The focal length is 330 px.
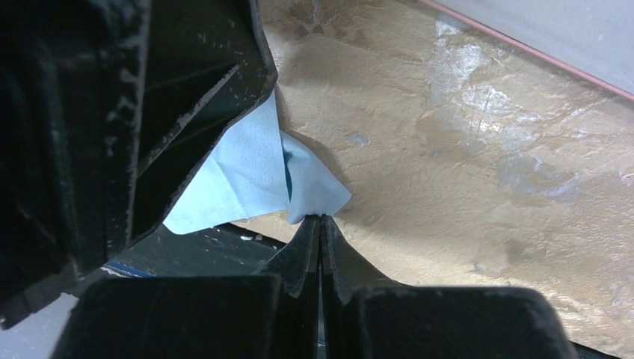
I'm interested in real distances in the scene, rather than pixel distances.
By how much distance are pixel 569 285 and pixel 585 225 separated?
0.118 ft

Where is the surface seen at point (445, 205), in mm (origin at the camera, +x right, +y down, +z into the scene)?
(56, 10, 147)

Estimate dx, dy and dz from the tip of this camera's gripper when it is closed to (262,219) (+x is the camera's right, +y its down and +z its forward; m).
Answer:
(-0.030, -0.007, 0.024)

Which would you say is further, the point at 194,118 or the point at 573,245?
the point at 573,245

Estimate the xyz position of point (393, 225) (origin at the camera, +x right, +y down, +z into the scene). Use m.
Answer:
(0.034, 0.020, 0.158)

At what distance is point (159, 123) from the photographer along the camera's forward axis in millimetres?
63

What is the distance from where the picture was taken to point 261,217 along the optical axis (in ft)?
0.564

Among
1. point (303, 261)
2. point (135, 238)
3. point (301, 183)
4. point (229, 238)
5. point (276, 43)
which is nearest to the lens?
point (135, 238)

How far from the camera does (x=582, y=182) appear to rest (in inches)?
5.09

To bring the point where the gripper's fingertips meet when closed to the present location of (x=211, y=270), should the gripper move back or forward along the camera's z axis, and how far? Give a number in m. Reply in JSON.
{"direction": "forward", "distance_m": 0.047}

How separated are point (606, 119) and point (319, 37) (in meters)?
0.109

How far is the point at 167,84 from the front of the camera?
0.221 feet

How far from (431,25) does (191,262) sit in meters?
0.177

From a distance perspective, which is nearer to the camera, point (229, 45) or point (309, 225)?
point (229, 45)

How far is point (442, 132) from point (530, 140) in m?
0.033

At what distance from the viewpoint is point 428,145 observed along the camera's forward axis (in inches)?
5.28

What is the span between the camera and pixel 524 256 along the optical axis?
0.152 m

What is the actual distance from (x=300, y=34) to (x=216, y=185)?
8.4cm

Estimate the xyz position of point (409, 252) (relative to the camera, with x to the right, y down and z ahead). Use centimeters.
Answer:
(4.4, 3.5, 16.4)

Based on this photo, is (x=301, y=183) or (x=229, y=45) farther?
(x=301, y=183)

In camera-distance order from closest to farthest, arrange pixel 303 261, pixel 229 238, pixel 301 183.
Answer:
pixel 303 261 → pixel 301 183 → pixel 229 238

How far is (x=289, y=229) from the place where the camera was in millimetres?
173

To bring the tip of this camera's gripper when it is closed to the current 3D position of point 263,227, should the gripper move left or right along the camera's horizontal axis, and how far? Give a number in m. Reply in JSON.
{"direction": "left", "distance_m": 0.030}

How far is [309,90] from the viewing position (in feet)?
0.434

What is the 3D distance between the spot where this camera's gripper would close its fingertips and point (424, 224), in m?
0.051

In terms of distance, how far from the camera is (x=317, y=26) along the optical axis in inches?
4.71

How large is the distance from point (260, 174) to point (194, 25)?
0.302 ft
